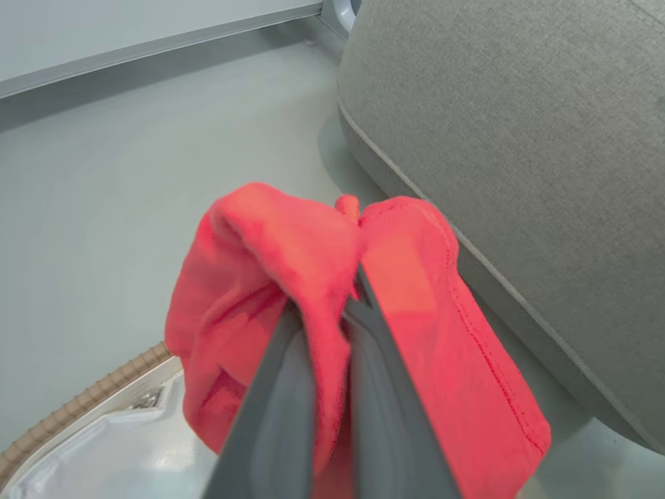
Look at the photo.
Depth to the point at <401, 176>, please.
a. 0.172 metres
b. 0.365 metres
b. 0.365 metres

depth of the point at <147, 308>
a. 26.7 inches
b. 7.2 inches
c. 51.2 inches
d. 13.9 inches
d. 13.9 inches

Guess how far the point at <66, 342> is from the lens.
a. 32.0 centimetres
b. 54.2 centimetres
a. 32.0 centimetres

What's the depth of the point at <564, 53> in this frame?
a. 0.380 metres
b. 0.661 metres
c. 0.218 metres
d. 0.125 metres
c. 0.218 metres

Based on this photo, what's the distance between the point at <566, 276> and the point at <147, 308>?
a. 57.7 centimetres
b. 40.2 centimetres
b. 40.2 centimetres

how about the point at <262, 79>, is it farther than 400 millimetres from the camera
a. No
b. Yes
b. Yes

